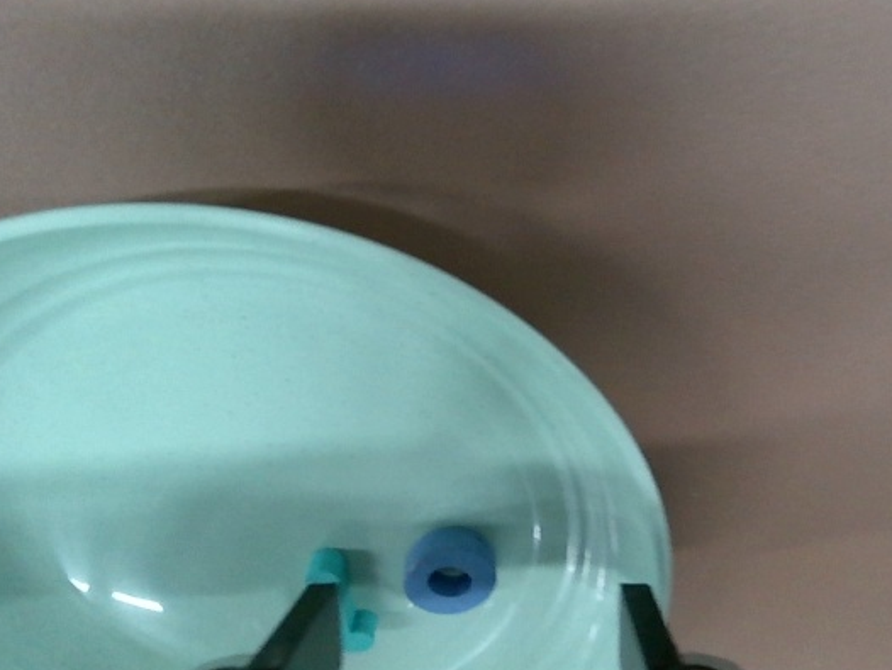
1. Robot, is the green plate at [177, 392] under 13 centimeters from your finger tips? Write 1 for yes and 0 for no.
1
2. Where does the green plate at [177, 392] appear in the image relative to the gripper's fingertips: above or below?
above
